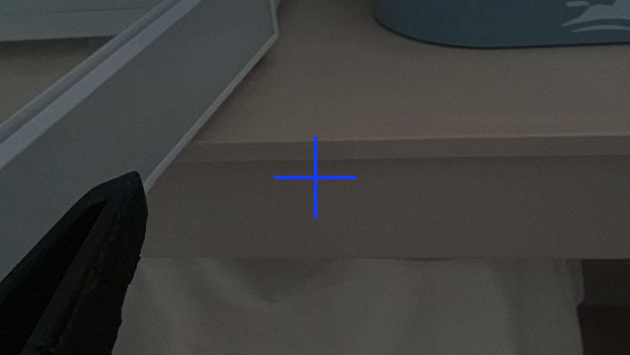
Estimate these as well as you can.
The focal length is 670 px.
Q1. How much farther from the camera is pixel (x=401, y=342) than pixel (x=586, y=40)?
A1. About 14.5 centimeters.

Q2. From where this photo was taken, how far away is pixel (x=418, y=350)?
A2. About 63.8 centimeters.

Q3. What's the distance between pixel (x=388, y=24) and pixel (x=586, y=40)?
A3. About 15.1 centimeters.

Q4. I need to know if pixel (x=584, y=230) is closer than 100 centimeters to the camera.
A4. Yes.

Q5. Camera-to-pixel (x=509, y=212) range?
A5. About 44.0 centimeters.

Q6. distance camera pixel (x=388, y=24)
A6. About 54.6 centimeters.

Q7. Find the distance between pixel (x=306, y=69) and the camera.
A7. About 50.7 centimeters.

